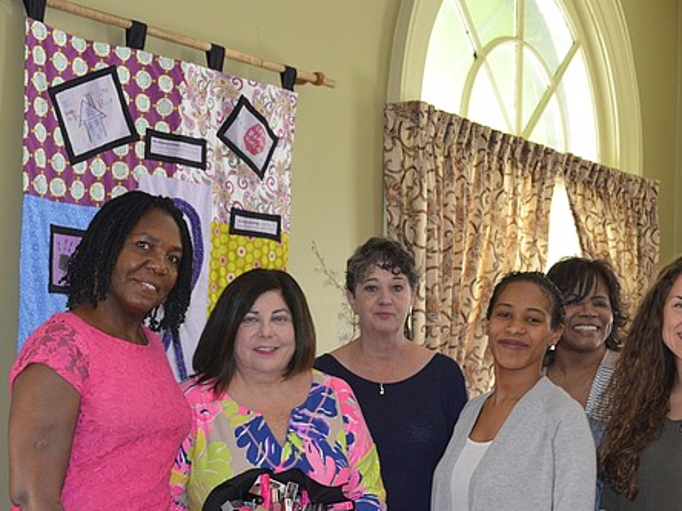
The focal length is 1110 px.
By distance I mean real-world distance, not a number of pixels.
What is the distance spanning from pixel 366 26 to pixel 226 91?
945mm

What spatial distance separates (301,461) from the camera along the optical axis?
219cm

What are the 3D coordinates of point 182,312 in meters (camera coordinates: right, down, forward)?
(-0.32, 0.12, 2.26)

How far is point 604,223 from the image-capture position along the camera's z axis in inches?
223

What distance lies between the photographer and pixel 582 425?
2.19 m

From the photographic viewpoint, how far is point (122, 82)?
309 centimetres

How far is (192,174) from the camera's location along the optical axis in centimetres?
332

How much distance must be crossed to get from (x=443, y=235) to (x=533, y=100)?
139 centimetres

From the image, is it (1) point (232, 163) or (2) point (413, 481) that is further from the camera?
(1) point (232, 163)

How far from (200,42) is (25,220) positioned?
2.86ft

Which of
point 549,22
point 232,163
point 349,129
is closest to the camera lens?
point 232,163

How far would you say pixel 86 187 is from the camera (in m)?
2.97

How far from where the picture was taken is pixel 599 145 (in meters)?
5.99

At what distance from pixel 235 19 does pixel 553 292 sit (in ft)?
5.56

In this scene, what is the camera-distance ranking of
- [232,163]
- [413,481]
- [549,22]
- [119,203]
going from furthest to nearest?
[549,22] → [232,163] → [413,481] → [119,203]

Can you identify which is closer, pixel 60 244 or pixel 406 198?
pixel 60 244

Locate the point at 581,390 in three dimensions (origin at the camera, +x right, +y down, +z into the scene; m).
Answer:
(0.62, 0.35, 2.86)

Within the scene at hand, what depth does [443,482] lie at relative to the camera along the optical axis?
2.31 m

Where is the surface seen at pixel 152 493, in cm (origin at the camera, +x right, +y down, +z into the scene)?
(-34, 43, 200)

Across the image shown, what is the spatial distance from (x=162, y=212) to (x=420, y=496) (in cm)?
97

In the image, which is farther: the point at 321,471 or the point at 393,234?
the point at 393,234

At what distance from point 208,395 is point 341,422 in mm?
280

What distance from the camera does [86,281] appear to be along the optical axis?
80.5 inches
